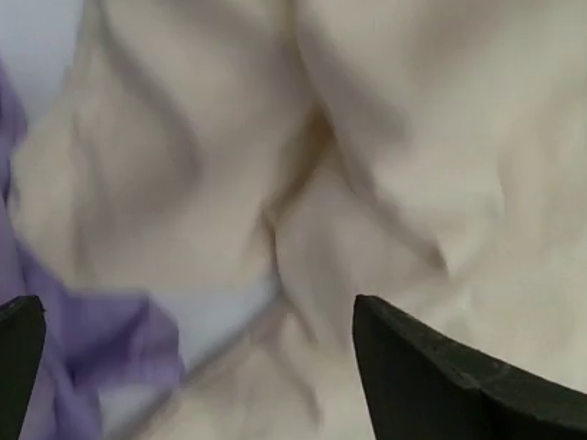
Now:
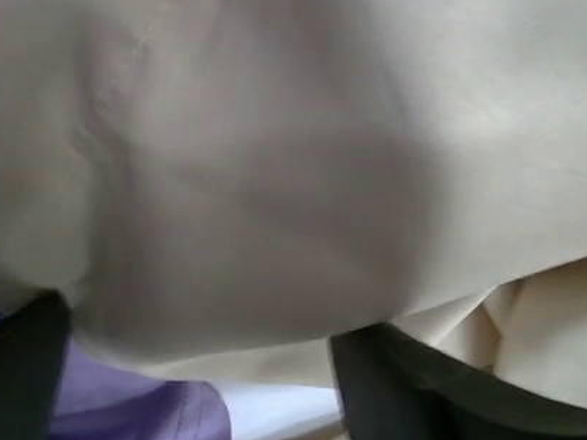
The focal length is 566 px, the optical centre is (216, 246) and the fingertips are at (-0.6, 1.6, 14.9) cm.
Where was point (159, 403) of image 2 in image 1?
[137, 320]
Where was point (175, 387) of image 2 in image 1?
[145, 308]
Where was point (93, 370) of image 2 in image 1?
[99, 305]
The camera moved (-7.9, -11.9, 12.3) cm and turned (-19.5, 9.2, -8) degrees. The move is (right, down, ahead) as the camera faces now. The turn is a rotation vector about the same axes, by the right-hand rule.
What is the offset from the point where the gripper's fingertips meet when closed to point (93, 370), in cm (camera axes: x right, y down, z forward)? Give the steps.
Match in image 1: (99, 305)
Lens distortion: small
Without the rotation = (99, 305) rotated by (19.5, -9.2, 8) degrees = (1, 83)
Parallax in y = 83 - 370 = -287 px
Pixels from centre = 83 - 246 = -163 px
Depth = (focal length * move down - pixels from centre * move ahead) / parallax = (566 * (-11.9) - (-163) * 12.3) / (-287) = (-6735.4 - (-2004.9)) / (-287) = -4730.5 / (-287) = 16.5 cm
Right of the camera = (x - centre x) * depth / focal length = (93 - 216) * 16.5 / 566 = -3.6 cm
Down from the camera = (y - centre y) * depth / focal length = (370 - 246) * 16.5 / 566 = 3.6 cm
From the fingertips = (right, down, depth) - fingertips = (-3.6, 3.6, 16.5) - (-0.6, 1.6, 14.9) = (-3.0, 2.0, 1.6) cm
Between the fingers? no
